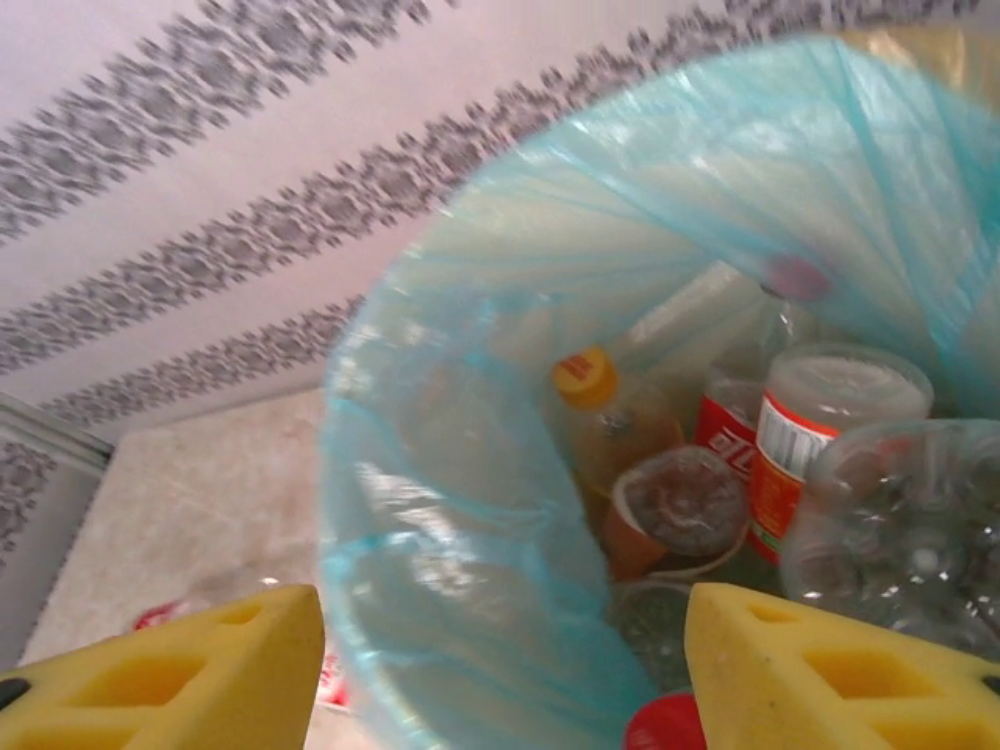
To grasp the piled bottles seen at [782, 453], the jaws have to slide right.
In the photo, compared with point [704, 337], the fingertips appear lower.
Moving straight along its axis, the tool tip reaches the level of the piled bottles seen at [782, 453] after 14cm.
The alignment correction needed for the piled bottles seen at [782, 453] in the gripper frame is 11cm to the right and 6cm down.
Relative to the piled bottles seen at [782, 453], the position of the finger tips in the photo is lower.
